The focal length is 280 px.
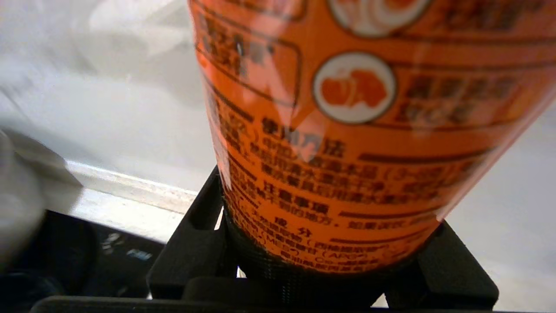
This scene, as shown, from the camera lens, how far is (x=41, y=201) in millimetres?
403

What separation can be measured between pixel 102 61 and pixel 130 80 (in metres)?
0.031

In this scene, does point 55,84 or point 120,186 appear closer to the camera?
point 55,84

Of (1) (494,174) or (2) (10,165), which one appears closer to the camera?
(1) (494,174)

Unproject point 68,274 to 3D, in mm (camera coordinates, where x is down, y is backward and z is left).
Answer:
(154, -371, 281)

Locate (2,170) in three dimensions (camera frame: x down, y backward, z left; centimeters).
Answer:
(1.3, -33.2, 33.0)

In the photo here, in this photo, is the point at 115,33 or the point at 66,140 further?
the point at 66,140

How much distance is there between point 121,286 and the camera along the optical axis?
0.364 m

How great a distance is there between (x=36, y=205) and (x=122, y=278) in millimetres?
160

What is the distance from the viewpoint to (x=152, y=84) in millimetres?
294

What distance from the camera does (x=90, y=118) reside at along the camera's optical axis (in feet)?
1.209

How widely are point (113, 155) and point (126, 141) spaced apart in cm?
5.5

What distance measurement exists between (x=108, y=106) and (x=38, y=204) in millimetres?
189

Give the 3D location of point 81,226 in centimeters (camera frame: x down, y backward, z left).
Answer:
(10.1, -42.1, 29.8)

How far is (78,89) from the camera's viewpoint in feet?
1.089

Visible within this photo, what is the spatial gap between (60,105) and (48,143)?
11.6cm

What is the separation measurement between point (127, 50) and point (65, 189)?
339 mm

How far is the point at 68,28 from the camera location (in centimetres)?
26.9

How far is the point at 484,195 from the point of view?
0.928 ft

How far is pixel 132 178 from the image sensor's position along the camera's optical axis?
0.442 metres

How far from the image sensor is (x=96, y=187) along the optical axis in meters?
0.469
